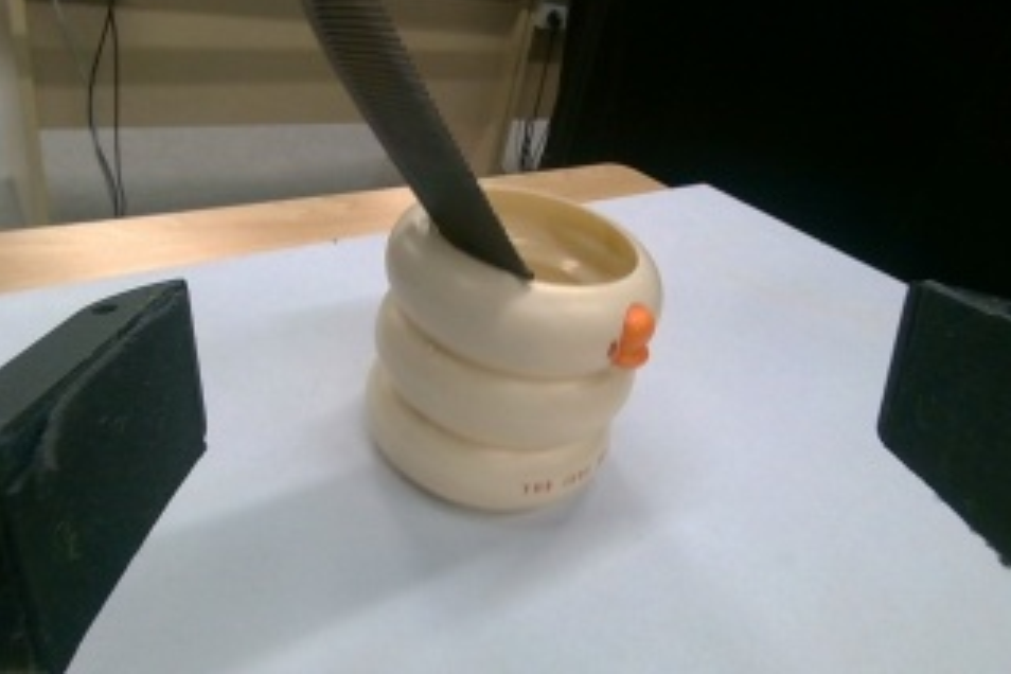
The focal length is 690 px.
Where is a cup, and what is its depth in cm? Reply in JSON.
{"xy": [510, 354], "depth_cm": 22.3}
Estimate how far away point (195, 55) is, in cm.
144.6
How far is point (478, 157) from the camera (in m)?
2.029
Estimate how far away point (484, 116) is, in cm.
196.1
